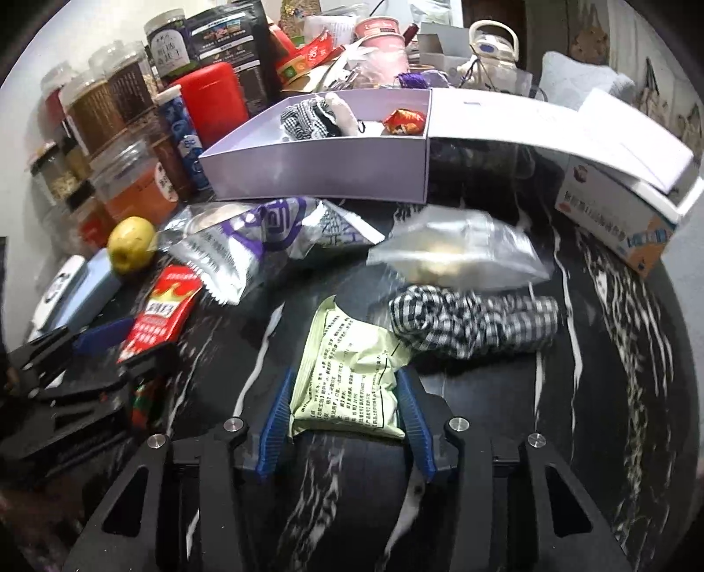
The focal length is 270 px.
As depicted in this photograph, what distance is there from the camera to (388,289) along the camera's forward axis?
16.1 centimetres

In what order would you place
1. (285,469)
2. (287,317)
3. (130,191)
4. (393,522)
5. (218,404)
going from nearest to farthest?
(393,522) → (285,469) → (218,404) → (287,317) → (130,191)

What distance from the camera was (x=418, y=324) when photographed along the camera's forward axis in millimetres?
113

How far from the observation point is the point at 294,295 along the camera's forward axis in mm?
169

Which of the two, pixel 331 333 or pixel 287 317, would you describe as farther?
pixel 287 317

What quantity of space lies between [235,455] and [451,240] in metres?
0.126

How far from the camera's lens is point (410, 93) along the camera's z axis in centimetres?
28.7

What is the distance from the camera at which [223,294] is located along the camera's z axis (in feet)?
0.381

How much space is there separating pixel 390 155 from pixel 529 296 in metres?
0.138

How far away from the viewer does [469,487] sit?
0.050m

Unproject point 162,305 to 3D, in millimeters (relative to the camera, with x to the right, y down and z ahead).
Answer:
(-138, 4, 171)

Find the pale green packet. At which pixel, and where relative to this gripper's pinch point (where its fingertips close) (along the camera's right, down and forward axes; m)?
(352, 374), offset (0.002, -0.004, -0.014)

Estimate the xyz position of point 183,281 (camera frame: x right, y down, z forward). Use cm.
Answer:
(-12.6, -1.5, 18.3)

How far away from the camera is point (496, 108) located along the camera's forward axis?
18.4cm

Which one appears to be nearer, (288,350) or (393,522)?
(393,522)

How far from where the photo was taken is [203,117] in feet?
0.798

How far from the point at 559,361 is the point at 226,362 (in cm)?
19.4

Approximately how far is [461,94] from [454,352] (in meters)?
0.304

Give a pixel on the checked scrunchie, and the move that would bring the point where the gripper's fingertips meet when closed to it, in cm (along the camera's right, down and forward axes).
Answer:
[475,321], offset (5.8, -2.7, -1.6)
